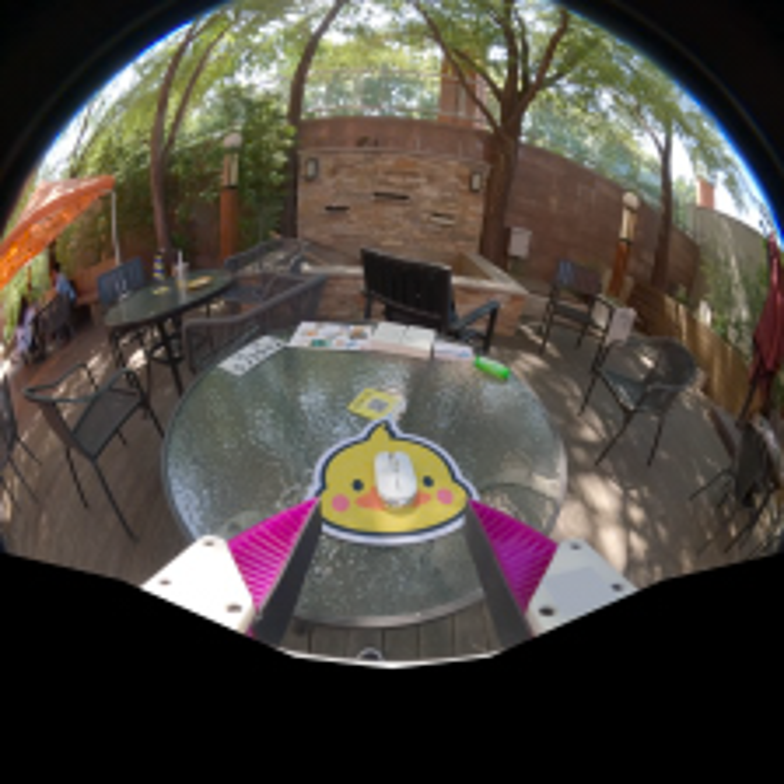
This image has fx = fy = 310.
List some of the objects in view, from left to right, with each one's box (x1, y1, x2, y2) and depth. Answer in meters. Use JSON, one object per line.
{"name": "round patio table", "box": [105, 270, 234, 396], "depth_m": 1.045}
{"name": "round patio table", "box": [161, 346, 567, 626], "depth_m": 0.455}
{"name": "black metal chair", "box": [186, 273, 326, 374], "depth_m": 0.995}
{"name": "black metal chair", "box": [220, 238, 304, 312], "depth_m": 2.340}
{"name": "white printed paper", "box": [220, 336, 284, 374], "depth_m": 0.677}
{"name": "yellow duck mouse pad", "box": [308, 420, 476, 546], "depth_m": 0.404}
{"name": "black metal chair", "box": [360, 248, 500, 354], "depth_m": 1.261}
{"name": "open book", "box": [368, 322, 434, 357], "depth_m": 0.772}
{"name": "white computer mouse", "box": [374, 452, 416, 508], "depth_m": 0.408}
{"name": "green marker", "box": [476, 357, 511, 382], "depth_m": 0.719}
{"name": "black metal chair", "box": [539, 259, 609, 354], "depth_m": 2.428}

